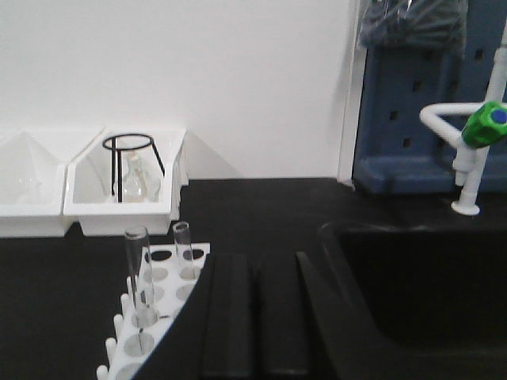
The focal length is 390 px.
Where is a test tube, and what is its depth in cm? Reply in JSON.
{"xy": [136, 235], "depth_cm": 31.3}
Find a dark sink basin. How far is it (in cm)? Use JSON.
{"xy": [416, 296], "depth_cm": 69.2}
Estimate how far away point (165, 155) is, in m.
0.77
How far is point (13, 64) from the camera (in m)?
0.71
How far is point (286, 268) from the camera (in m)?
0.10
